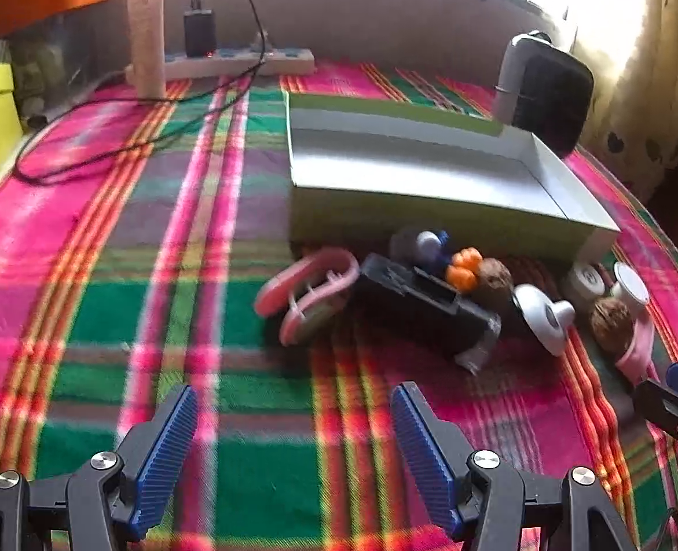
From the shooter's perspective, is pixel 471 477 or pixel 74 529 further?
pixel 471 477

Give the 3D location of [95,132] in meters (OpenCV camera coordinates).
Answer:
(-0.224, -0.141, 0.260)

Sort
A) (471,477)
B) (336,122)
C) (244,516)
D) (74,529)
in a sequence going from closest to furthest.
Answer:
(74,529) → (471,477) → (244,516) → (336,122)

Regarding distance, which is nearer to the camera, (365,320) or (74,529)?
(74,529)

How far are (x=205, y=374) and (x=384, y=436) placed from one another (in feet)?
0.241

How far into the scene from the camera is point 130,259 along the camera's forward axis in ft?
0.537

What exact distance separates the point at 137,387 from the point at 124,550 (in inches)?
3.39

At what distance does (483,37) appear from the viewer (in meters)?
0.552

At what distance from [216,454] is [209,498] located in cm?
1.7

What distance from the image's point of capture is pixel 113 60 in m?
0.431

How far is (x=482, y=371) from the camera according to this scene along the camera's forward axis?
5.90 inches

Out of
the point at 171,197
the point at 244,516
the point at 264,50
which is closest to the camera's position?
the point at 244,516

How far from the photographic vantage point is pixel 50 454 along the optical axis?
90 millimetres

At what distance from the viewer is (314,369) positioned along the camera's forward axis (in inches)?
5.48

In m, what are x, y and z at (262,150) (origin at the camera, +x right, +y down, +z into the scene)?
(-0.055, -0.094, 0.252)

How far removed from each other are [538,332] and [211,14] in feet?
1.615

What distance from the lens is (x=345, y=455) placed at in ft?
0.382

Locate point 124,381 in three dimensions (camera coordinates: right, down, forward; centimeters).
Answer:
(-8.5, 4.2, 12.0)

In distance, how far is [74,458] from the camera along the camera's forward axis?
93mm

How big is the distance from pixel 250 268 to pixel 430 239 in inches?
3.40

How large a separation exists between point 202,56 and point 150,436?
1.570 ft

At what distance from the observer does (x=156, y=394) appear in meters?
0.119

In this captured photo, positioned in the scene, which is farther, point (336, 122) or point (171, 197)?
point (336, 122)
